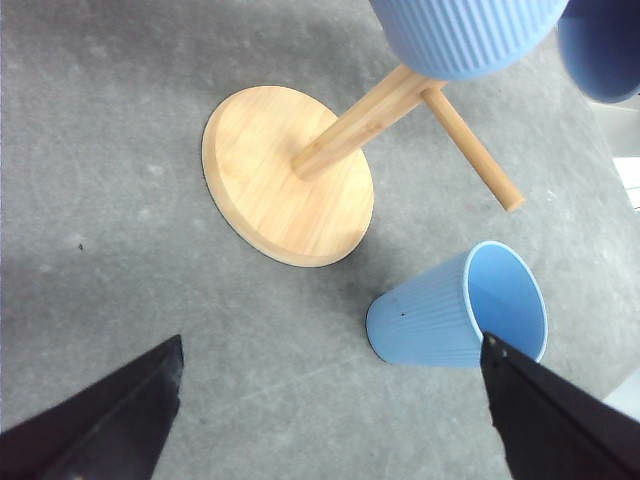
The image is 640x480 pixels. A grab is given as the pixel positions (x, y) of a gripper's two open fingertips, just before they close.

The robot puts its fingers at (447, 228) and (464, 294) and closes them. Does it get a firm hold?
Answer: Yes

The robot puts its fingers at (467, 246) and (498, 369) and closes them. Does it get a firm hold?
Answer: Yes

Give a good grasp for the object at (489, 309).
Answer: [[458, 244], [501, 369]]

